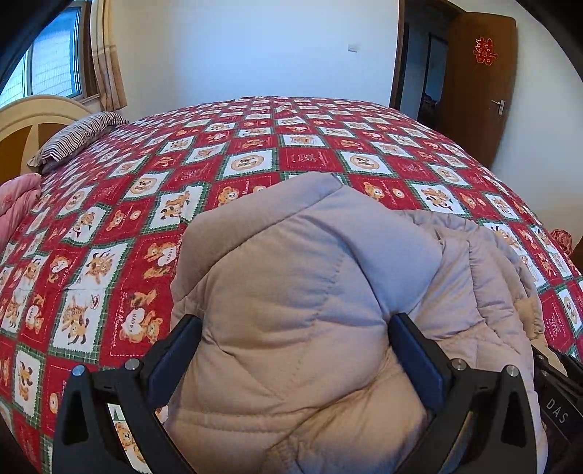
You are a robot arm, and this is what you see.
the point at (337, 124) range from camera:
55 cm
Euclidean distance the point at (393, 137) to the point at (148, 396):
65 cm
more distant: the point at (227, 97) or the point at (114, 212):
The point at (227, 97)
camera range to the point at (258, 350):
8 cm
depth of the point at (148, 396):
5 cm
